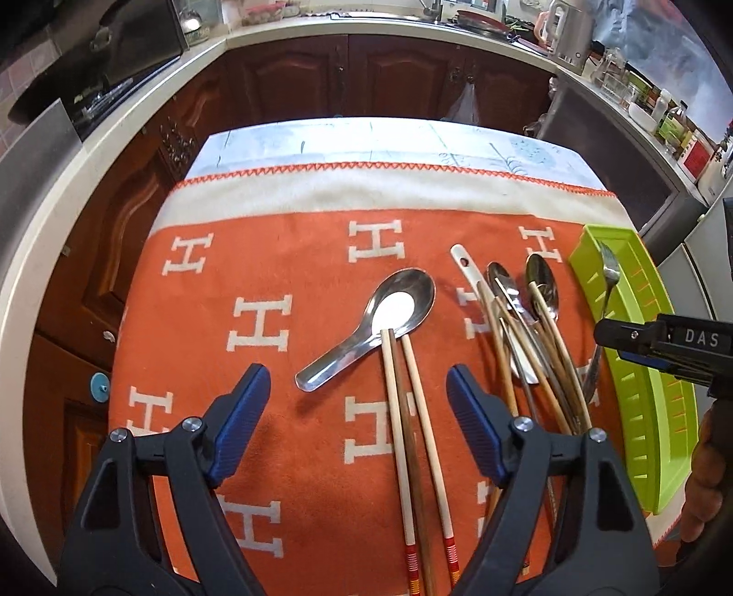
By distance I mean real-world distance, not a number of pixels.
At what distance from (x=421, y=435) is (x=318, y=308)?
0.114m

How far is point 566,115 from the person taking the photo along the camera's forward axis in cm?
62.6

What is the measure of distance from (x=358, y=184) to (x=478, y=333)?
0.593 ft

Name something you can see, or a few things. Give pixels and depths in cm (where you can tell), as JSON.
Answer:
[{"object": "orange cloth", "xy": [275, 284], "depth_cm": 21.3}, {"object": "steel soup spoon", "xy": [371, 326], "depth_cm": 19.3}, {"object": "green tray", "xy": [642, 390]}, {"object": "curved white counter", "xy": [69, 184]}]

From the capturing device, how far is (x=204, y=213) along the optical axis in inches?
9.87

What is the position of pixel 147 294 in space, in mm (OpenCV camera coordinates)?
(-193, 5, 204)

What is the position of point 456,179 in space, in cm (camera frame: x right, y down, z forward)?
(10.7, -12.0, 28.2)

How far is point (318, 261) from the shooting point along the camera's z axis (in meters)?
0.224

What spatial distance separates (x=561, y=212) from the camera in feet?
0.895

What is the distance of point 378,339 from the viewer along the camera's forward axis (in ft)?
0.612

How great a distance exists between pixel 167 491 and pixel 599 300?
0.395m

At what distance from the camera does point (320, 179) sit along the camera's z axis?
0.274 metres

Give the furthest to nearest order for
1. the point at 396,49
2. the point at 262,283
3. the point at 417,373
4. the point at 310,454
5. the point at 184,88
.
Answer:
the point at 396,49
the point at 184,88
the point at 262,283
the point at 417,373
the point at 310,454

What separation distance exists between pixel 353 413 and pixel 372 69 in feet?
2.855

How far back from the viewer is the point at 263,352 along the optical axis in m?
0.186

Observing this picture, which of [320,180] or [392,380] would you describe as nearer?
[392,380]

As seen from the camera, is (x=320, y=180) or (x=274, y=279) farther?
(x=320, y=180)

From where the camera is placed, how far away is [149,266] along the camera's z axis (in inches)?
8.58
